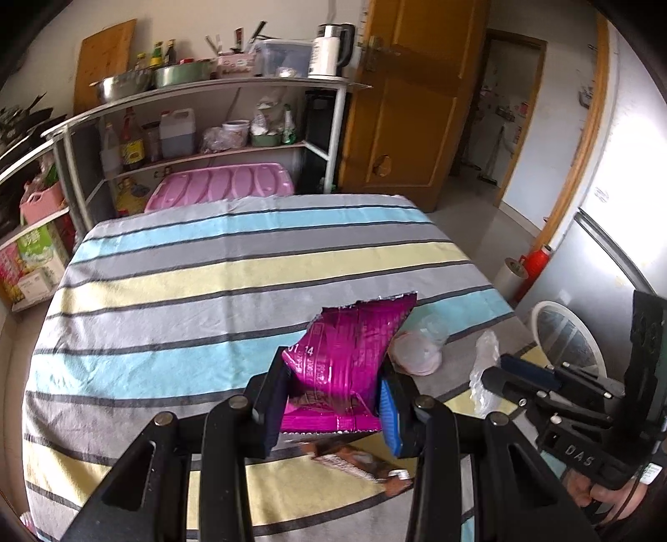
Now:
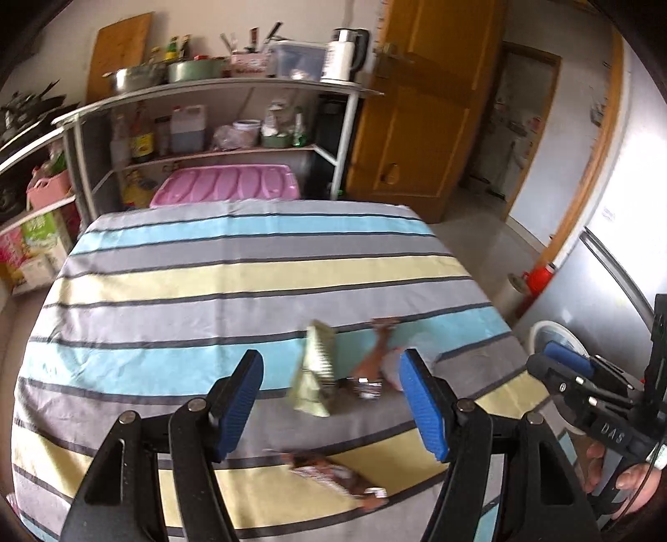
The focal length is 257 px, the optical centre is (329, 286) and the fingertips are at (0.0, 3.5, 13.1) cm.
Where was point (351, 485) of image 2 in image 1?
[373, 469]
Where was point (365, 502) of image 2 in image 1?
[388, 486]
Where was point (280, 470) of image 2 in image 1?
[302, 461]
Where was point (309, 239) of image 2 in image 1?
[311, 232]
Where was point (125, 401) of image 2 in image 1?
[139, 406]
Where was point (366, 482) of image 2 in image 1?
[388, 465]
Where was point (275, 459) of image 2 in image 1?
[296, 450]
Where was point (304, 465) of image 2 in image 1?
[326, 453]
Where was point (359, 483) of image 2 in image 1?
[382, 467]
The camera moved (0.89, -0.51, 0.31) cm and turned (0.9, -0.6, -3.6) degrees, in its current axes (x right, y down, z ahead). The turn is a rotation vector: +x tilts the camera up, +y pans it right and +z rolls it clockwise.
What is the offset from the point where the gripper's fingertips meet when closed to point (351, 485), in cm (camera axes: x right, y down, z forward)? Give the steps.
Same point in image 1: (373, 469)
Lens distortion: too large to triangulate
Estimated depth ≈ 12.3 cm
Right of the camera ≈ 1.3 cm
Down from the camera ≈ 12.2 cm
From the fingertips = (right, down, depth) − fingertips = (1.3, 12.2, 12.3) − (0.0, 3.5, 13.1) = (1.3, 8.7, -0.8) cm
Between the fingers? no
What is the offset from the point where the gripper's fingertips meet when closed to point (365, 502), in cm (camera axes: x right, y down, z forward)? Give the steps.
Same point in image 1: (388, 486)
Lens distortion: too large to triangulate
Estimated depth ≈ 12.5 cm
Right of the camera ≈ 2.4 cm
Down from the camera ≈ 14.4 cm
From the fingertips = (right, down, depth) − fingertips = (2.4, 14.4, 12.5) − (0.0, 3.5, 13.1) = (2.4, 10.9, -0.6) cm
Between the fingers? no
